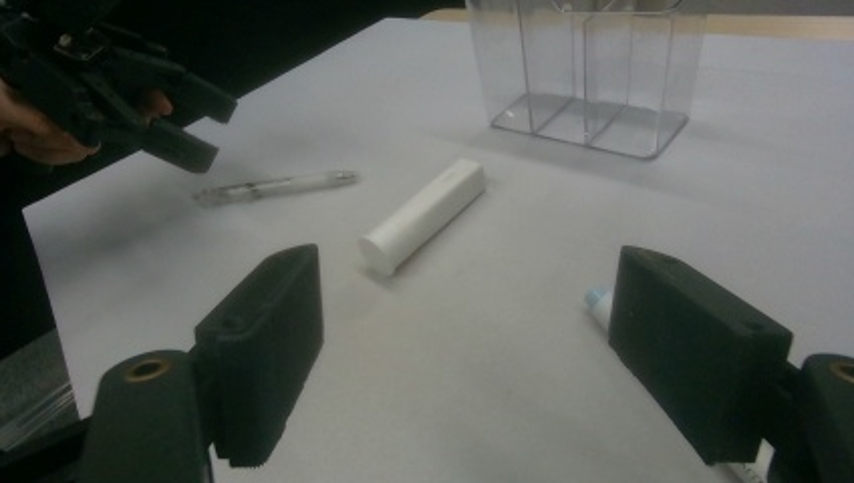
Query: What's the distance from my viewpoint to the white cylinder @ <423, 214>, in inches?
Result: 9.7
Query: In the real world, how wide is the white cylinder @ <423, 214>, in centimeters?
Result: 2.4
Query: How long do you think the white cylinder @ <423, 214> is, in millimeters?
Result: 91
